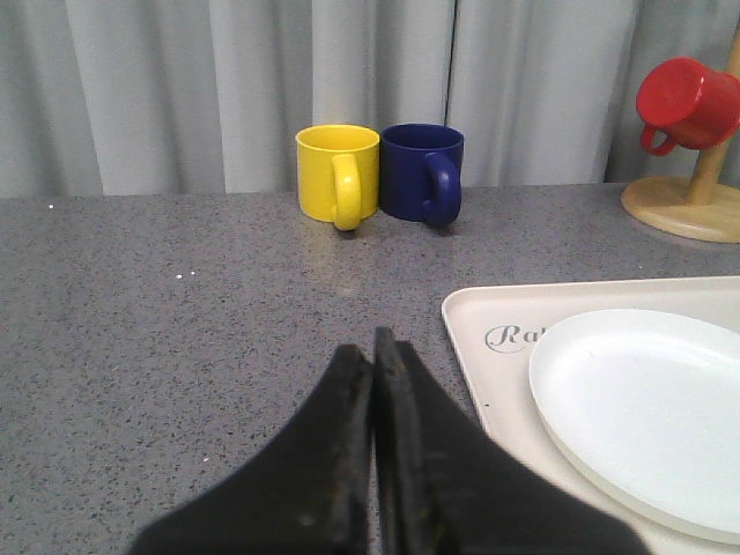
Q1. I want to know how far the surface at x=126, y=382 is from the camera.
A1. The range from the camera to the surface at x=126, y=382 is 38.3 cm.

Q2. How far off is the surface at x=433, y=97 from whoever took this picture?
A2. From the viewpoint of this photo, the surface at x=433, y=97 is 62.7 cm away.

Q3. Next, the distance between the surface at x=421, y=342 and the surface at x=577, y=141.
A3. The distance of the surface at x=421, y=342 from the surface at x=577, y=141 is about 37.8 cm.

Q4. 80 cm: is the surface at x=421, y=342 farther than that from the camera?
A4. no

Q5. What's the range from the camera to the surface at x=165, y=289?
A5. Relative to the camera, the surface at x=165, y=289 sits at a depth of 48.3 cm.

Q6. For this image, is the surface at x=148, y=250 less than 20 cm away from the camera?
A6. no

